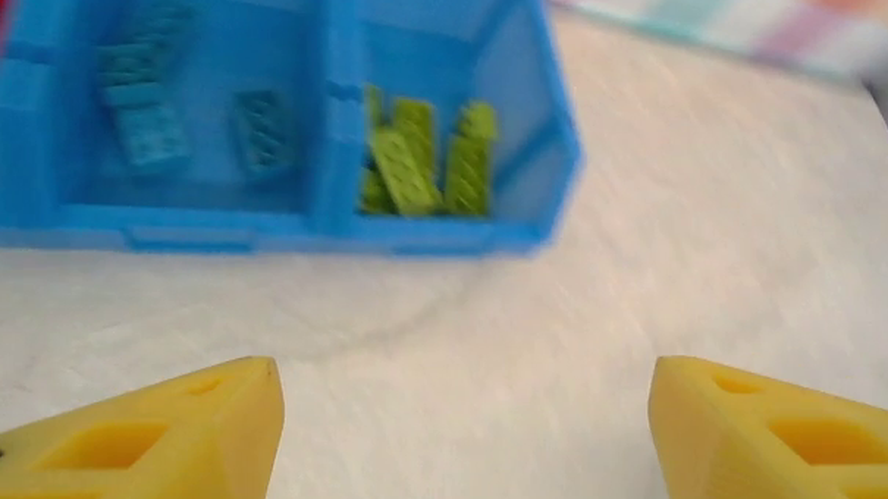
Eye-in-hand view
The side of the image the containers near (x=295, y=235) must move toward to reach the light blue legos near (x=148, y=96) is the left.
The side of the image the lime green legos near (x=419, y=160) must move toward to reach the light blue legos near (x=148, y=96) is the left.
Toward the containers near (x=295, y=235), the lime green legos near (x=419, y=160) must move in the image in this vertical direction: down.
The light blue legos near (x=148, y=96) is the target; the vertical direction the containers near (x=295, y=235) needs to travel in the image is up.
